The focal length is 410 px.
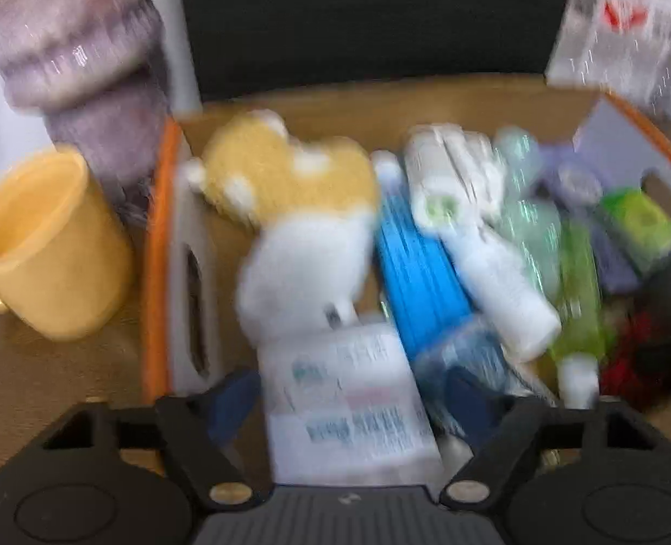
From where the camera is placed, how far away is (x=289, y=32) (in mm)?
224

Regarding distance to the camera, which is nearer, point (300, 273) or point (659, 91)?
point (300, 273)

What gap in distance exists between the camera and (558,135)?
274mm

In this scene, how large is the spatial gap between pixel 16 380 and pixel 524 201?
0.333 meters

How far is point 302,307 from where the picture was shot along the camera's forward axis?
17.5 cm

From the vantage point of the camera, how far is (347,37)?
0.233 meters

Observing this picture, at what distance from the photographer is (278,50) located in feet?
0.769

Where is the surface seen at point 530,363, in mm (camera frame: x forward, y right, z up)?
(182, 96, -45)

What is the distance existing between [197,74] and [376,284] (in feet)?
0.588

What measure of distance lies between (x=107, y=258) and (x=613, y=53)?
0.523 m

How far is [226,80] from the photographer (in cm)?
24.4

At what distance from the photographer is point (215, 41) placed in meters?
0.219

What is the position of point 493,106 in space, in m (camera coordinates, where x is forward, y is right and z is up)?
(0.244, 0.106, 0.113)

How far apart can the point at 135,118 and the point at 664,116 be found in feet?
1.981

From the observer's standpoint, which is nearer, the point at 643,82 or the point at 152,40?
the point at 152,40

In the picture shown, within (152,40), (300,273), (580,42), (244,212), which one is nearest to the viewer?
(300,273)

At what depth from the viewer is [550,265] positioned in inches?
7.66

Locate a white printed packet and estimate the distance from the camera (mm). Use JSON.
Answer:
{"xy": [350, 398], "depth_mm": 147}
